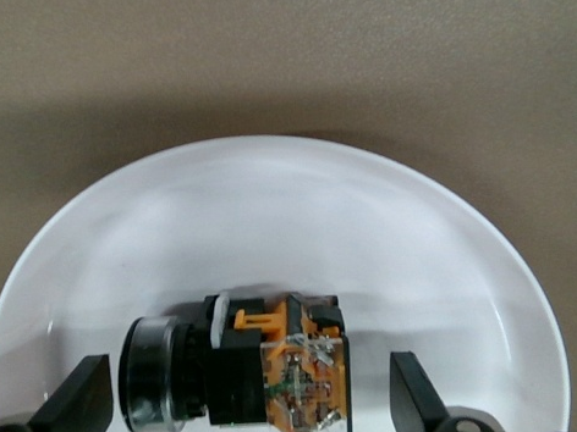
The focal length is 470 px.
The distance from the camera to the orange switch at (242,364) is 13.6 cm.
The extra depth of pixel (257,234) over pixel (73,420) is 2.7 cm.
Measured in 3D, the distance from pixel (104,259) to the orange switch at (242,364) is 5.9 cm.
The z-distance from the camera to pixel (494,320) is 15.6 cm.
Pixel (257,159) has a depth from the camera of 13.9 cm.
